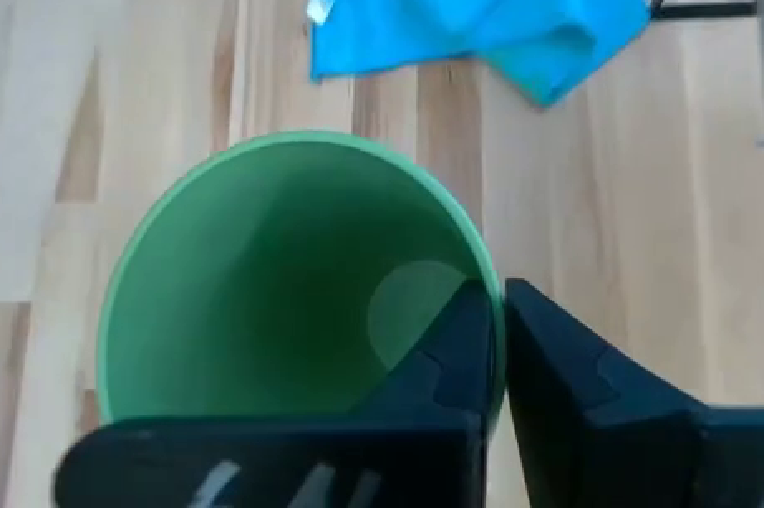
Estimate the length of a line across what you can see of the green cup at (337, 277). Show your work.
Physical span ≈ 7.2 cm
Opposite edges: (113, 277), (498, 277)
Span in the image = 498 − 113 = 385 px
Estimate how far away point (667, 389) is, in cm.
6.4
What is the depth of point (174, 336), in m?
0.113
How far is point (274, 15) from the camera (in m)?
0.391
